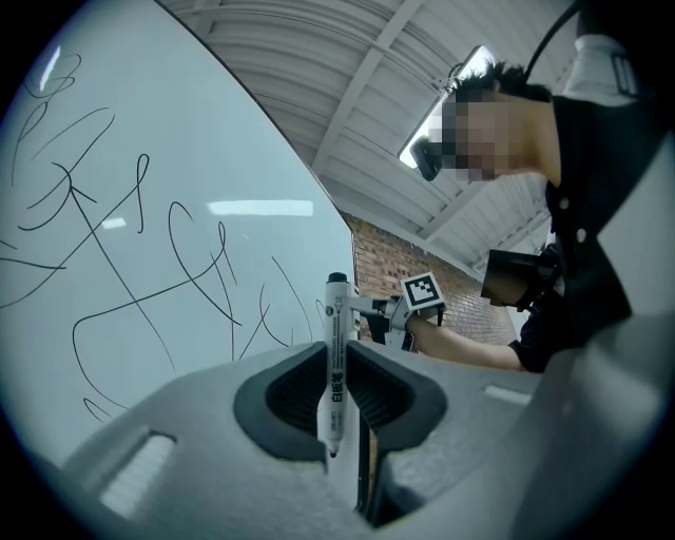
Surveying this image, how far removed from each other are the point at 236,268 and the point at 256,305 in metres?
0.050

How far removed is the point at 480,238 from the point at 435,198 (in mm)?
1323

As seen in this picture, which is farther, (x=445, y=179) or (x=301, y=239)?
(x=445, y=179)

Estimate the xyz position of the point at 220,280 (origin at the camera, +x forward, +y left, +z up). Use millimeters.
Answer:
(147, 125, -11)

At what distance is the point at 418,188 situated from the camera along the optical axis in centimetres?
162.7

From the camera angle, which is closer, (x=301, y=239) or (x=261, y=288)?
(x=261, y=288)

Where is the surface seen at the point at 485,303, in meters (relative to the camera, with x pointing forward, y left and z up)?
(2.441, -2.895, -0.671)

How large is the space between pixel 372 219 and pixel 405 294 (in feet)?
4.843

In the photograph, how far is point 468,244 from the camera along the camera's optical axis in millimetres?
2268

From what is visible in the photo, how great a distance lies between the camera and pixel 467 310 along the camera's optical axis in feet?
6.015

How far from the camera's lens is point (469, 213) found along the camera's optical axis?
1.807 meters

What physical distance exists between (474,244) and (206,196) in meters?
3.292

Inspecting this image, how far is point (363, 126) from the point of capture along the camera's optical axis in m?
1.143

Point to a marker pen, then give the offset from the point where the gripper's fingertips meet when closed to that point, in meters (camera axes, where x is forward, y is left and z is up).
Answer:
(333, 359), offset (-0.012, 0.011, -0.007)

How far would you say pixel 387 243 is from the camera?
1562 mm

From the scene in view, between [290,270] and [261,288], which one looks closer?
[261,288]

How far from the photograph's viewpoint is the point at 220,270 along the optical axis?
149mm

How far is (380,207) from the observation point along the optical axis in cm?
186.6
